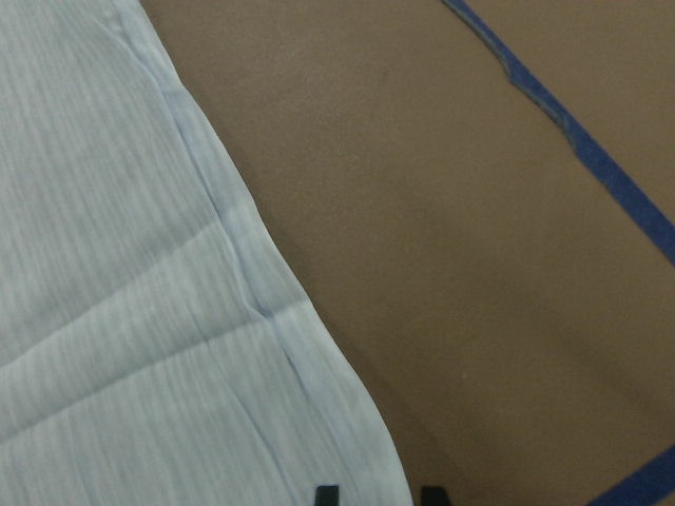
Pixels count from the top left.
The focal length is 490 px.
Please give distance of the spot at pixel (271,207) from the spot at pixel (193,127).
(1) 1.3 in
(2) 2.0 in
2

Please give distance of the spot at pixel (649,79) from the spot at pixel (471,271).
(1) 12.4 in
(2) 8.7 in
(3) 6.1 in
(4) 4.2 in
4

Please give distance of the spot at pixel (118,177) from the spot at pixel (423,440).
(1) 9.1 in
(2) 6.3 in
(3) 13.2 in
2

